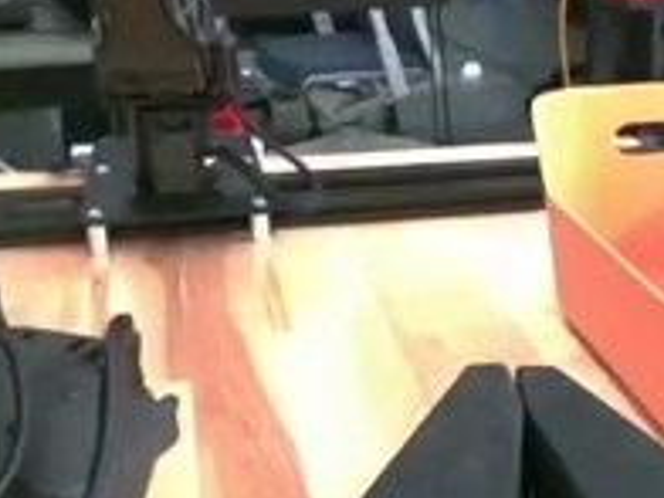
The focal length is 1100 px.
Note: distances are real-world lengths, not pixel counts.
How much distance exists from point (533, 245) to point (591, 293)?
19.0 centimetres

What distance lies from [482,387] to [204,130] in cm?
66.6

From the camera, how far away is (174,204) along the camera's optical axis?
29.40 inches

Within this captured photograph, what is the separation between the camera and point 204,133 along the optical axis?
74.9 cm

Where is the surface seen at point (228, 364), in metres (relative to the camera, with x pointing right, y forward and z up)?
(-0.052, 0.573, -0.059)

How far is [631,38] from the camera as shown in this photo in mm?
2718

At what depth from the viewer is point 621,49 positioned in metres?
2.756

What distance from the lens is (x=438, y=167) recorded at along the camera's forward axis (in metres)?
0.837

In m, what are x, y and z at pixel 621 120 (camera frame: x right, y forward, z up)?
(0.171, 0.629, 0.076)

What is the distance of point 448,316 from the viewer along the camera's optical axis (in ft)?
2.060

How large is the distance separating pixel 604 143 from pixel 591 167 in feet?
0.053

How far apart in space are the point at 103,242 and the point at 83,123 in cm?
42.8

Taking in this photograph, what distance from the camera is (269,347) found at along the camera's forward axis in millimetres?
594

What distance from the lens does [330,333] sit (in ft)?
1.989

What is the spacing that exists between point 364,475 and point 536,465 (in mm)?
396

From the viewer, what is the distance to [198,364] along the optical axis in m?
0.574

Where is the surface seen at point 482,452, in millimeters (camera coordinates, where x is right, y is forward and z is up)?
(12, 82, -15)
